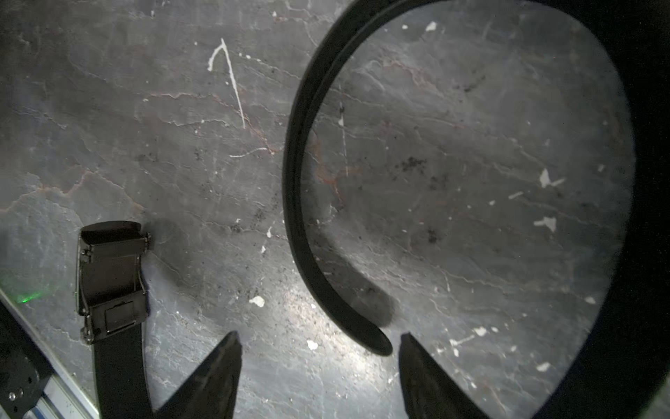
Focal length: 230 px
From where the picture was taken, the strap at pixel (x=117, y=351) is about eight inches away.
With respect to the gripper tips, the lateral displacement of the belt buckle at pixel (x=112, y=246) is seven inches to the left.
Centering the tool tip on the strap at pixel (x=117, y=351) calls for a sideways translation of seven inches to the left.
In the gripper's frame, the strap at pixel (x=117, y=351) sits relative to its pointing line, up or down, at four inches down.
